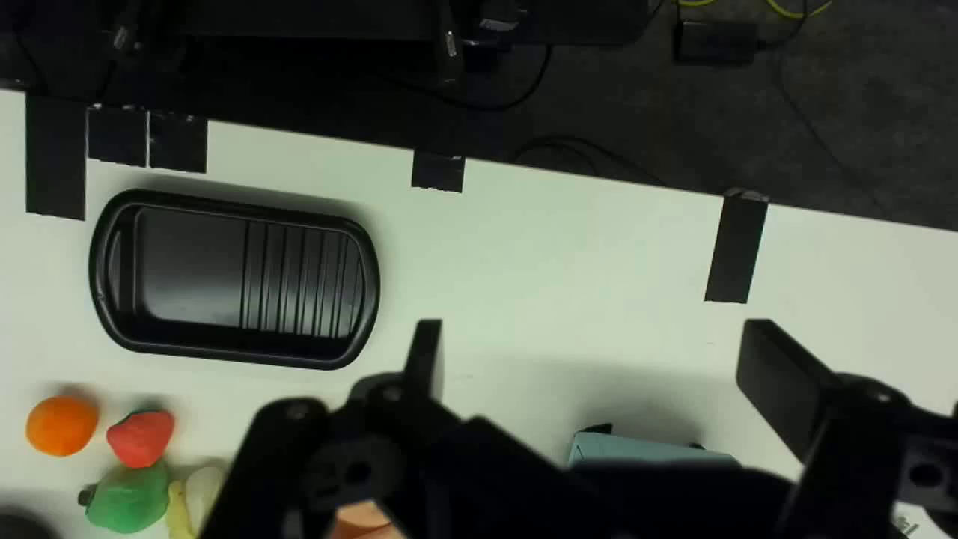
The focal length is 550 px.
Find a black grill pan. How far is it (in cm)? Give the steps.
Location: (232, 279)
Opposite edges: (89, 264), (379, 298)
Size in the image = √((379 − 89)² + (298 − 264)²) = 292 px
Actual size ≈ 25.8 cm
Distance = focal length × actual size / size in the image = 550 × 25.8 / 292 = 48.6 cm
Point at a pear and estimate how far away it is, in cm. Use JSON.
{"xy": [130, 500], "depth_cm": 52.5}
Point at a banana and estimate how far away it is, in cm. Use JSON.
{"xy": [178, 511], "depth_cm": 54.4}
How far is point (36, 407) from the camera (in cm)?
52.1
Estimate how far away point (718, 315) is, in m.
0.605
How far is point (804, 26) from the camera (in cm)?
136.5
